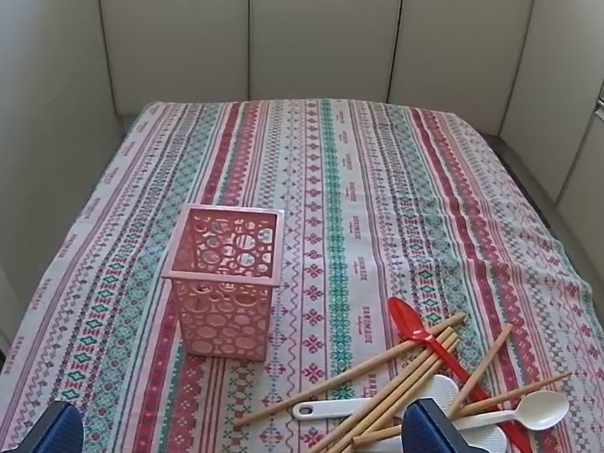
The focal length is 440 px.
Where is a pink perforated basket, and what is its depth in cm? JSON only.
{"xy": [228, 301], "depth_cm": 29.6}
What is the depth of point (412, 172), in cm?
55.2
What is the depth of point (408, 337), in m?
0.36
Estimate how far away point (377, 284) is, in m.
0.41
